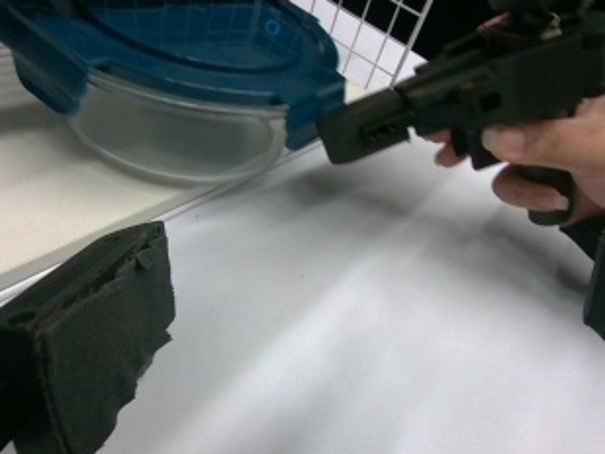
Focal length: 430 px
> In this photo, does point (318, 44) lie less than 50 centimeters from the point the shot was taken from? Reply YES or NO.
YES
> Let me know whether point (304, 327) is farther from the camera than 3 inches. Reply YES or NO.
YES
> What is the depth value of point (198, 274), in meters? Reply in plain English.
In this image, the depth of point (198, 274) is roughly 0.208 meters.
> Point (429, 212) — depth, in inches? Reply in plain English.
Looking through the camera, point (429, 212) is about 11.8 inches away.
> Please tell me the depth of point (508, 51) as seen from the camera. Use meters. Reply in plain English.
The estimated depth of point (508, 51) from the camera is 0.184 meters.
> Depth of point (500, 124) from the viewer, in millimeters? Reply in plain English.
The camera sees point (500, 124) at a depth of 192 millimeters.
